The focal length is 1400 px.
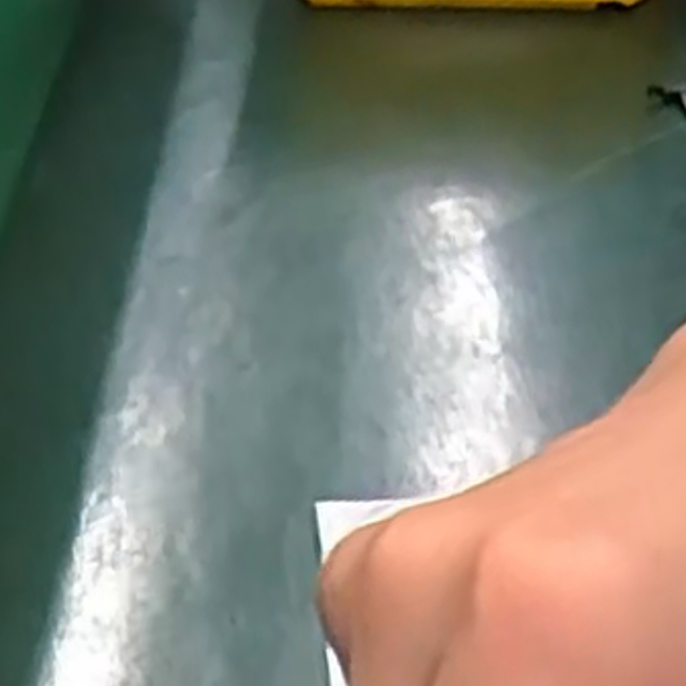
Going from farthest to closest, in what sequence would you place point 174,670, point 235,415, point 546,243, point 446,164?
point 446,164, point 546,243, point 235,415, point 174,670

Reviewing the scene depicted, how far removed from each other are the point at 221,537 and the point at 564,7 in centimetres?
24.4

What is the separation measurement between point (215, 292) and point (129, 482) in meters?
0.067

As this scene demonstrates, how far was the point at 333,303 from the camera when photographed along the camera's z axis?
0.356 m

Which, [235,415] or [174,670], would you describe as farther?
[235,415]

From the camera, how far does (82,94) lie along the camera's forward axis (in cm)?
41.5

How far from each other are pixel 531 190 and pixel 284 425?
113mm

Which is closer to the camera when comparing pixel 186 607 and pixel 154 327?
pixel 186 607

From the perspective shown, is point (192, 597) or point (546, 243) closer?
point (192, 597)

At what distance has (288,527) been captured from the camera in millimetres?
301

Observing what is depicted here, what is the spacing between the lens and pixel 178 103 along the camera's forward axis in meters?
0.413

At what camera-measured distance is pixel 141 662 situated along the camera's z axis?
0.275m

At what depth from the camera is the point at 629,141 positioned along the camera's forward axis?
1.330 feet

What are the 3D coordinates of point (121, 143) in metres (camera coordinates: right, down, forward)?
(-0.062, -0.056, 0.396)

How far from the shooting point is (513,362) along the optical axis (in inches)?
13.38

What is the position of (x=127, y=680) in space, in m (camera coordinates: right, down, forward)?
(-0.041, 0.064, 0.272)

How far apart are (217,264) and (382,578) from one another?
0.178 metres

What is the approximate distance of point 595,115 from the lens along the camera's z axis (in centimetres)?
43.0

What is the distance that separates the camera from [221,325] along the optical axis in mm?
349

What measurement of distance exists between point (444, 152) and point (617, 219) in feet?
0.213

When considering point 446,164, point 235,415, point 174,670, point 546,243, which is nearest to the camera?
point 174,670

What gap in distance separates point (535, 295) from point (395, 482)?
0.073 meters

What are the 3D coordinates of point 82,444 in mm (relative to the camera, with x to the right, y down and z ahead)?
(-58, 23, 318)
